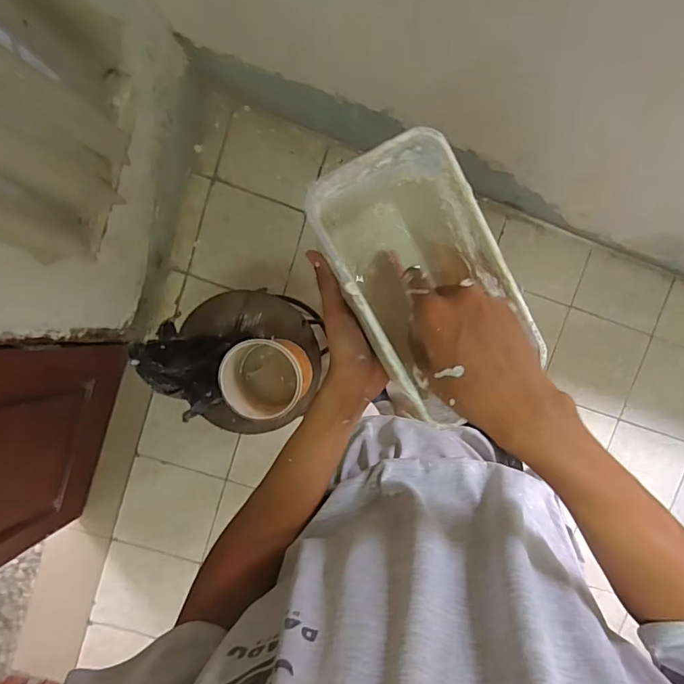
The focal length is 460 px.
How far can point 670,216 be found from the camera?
110.5 cm

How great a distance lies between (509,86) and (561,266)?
55.9cm

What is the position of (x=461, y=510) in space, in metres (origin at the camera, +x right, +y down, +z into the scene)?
(0.105, 0.148, 0.377)

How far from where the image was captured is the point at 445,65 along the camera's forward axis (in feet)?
4.180

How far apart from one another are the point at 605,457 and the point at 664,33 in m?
1.063

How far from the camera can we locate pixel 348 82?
1.359m

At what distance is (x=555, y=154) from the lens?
1.217 metres

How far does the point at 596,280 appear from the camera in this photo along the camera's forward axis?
4.785 feet

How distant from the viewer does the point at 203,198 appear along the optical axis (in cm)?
153.2

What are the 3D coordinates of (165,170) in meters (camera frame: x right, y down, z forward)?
(-0.486, -0.475, 1.445)

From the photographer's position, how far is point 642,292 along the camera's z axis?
56.68 inches

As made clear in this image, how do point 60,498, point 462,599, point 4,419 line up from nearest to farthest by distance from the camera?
point 462,599 → point 4,419 → point 60,498

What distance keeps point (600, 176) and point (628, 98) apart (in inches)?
7.13

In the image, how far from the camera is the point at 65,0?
3.202 ft

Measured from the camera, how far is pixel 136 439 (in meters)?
1.550

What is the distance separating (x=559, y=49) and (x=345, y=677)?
1332 mm

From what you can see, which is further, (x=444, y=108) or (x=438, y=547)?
(x=444, y=108)

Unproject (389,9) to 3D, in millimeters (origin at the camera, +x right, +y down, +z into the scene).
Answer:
(130, -809, 1225)

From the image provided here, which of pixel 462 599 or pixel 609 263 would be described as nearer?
pixel 462 599

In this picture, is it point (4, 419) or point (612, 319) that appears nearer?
point (4, 419)

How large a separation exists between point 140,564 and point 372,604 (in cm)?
157.2

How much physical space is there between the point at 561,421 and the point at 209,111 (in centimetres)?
155.9

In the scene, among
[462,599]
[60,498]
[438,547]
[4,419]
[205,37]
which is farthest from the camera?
[60,498]
